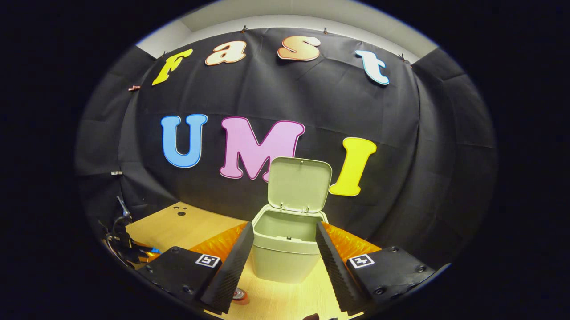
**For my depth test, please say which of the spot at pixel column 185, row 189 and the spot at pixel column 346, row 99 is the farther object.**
The spot at pixel column 185, row 189.

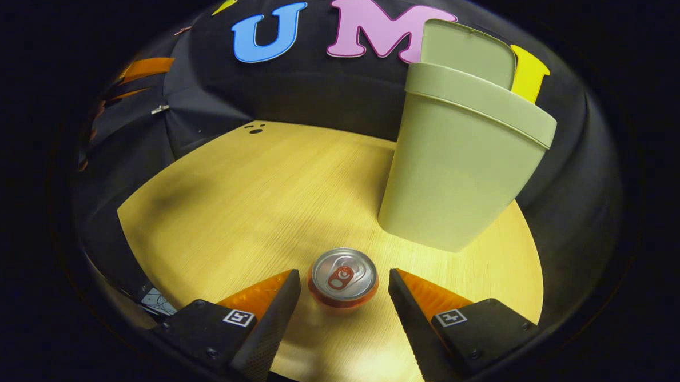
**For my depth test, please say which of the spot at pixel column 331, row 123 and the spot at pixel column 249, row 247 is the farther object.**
The spot at pixel column 331, row 123.

